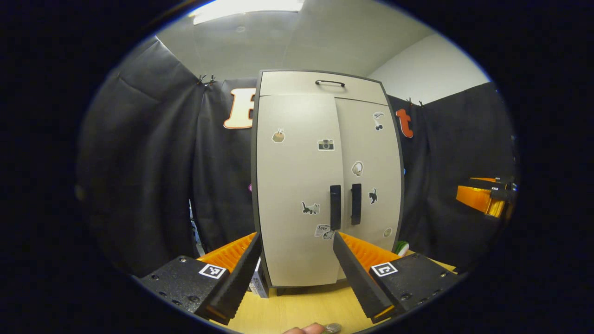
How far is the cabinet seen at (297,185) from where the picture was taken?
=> about 40.4 centimeters
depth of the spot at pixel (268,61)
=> about 155.0 centimeters
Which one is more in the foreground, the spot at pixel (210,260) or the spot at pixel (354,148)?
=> the spot at pixel (210,260)
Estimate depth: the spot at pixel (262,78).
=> about 44.7 centimeters
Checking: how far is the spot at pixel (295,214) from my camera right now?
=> about 39.6 centimeters
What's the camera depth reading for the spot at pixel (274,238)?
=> about 38.4 centimeters
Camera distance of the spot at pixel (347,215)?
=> about 44.2 centimeters
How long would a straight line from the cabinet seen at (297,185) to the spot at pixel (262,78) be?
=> about 45.9 centimeters
